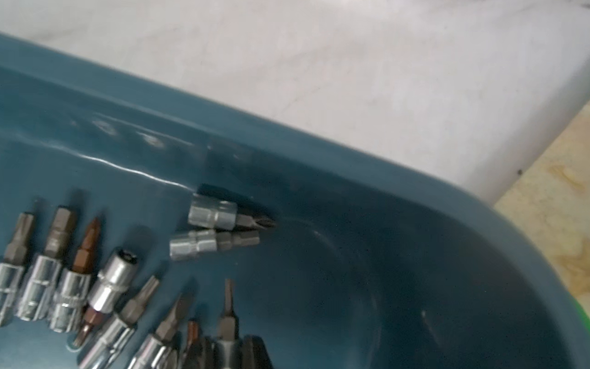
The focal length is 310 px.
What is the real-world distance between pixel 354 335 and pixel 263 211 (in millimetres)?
60

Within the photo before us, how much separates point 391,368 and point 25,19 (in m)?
0.185

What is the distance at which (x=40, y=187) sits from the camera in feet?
0.328

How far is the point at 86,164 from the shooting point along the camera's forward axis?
104 mm

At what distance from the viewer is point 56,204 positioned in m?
0.102

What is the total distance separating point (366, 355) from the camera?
131 millimetres

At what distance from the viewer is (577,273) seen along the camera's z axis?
135 millimetres

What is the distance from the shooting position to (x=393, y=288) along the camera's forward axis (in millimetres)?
123

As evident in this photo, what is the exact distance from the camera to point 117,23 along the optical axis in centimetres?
10.8

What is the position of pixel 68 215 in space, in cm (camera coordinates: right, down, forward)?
(-8.3, 1.1, 9.8)

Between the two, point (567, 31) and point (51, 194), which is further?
point (567, 31)

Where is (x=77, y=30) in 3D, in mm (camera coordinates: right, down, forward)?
(-84, -56, 104)

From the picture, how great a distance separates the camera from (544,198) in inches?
5.26

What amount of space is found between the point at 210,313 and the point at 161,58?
95mm

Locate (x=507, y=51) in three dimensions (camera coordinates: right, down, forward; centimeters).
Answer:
(8.5, -5.2, 14.9)

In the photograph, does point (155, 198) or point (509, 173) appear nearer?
point (155, 198)

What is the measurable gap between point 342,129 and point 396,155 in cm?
2.4

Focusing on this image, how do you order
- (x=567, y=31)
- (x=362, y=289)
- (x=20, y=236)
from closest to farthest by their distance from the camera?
1. (x=20, y=236)
2. (x=362, y=289)
3. (x=567, y=31)

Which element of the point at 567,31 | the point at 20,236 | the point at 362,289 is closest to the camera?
the point at 20,236

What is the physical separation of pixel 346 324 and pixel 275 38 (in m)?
0.111

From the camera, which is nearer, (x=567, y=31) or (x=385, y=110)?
(x=385, y=110)

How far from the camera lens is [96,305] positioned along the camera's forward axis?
98 mm

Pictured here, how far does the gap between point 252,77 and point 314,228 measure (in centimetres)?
6.1
